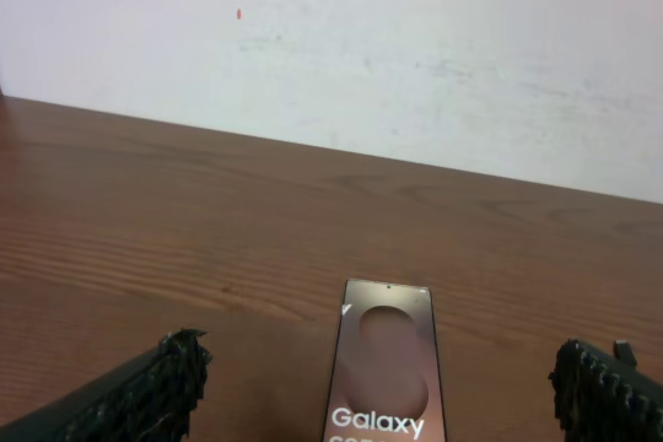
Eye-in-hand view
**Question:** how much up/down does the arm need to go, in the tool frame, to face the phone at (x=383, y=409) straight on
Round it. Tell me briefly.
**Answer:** Jog 0.15 m down.

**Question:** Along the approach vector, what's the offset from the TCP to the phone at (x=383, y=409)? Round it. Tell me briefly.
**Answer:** The phone at (x=383, y=409) is 0.11 m ahead.

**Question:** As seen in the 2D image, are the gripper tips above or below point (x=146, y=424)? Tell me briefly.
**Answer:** The gripper tips appear above point (x=146, y=424) in the 2D image.

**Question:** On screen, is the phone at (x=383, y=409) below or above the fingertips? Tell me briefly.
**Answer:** In the 2D image, the phone at (x=383, y=409) is below the fingertips.

